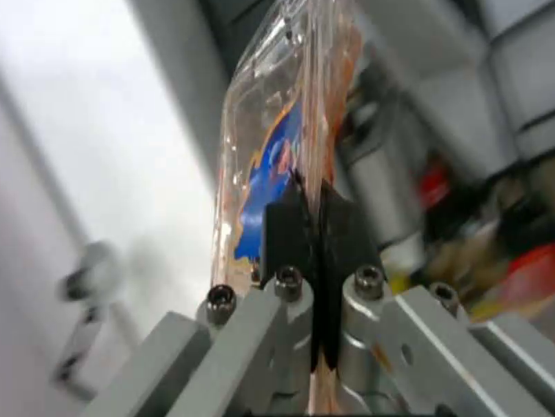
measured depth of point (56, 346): 128.2cm
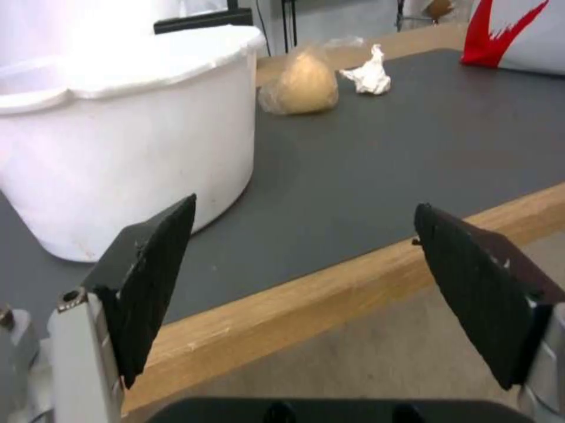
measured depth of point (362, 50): 66.2cm
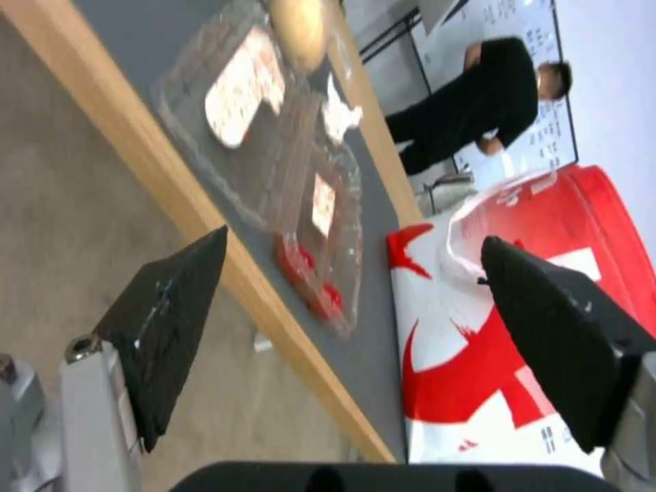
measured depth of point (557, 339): 8.5cm
